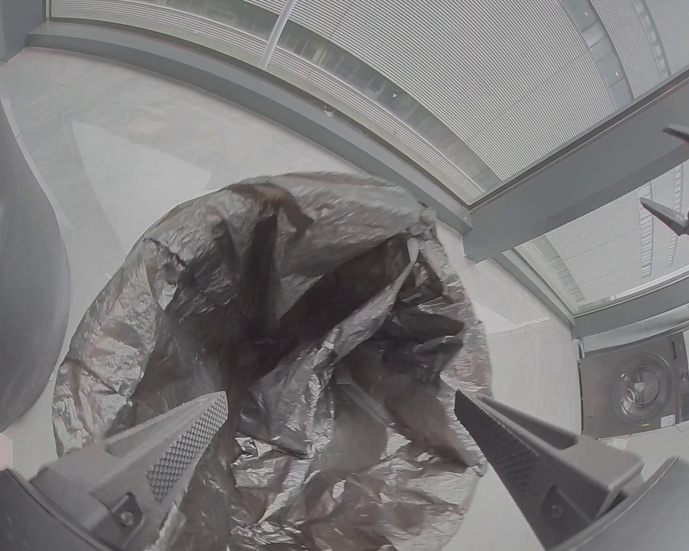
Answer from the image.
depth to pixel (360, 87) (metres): 0.448
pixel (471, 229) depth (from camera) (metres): 0.653
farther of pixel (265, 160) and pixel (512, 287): pixel (512, 287)
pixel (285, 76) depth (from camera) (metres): 0.432
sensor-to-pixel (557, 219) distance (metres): 0.452
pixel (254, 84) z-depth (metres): 0.401
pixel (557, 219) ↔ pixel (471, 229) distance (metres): 0.240
